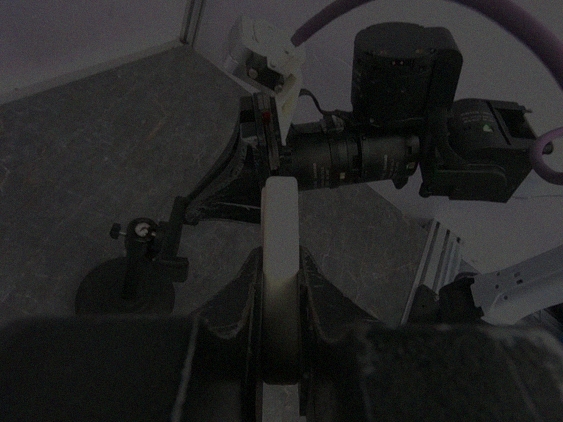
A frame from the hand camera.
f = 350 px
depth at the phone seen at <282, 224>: 11.7 centimeters
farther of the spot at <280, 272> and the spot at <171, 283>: The spot at <171, 283>
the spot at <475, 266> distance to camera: 76.6 centimeters
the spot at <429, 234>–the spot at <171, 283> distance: 56.7 centimeters
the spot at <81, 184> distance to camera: 49.0 centimeters
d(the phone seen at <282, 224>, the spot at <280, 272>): 1.7 centimeters
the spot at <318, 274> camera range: 11.1 centimeters
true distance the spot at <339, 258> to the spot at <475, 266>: 36.2 centimeters
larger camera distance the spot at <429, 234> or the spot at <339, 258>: The spot at <429, 234>
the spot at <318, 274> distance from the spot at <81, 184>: 49.0 centimeters
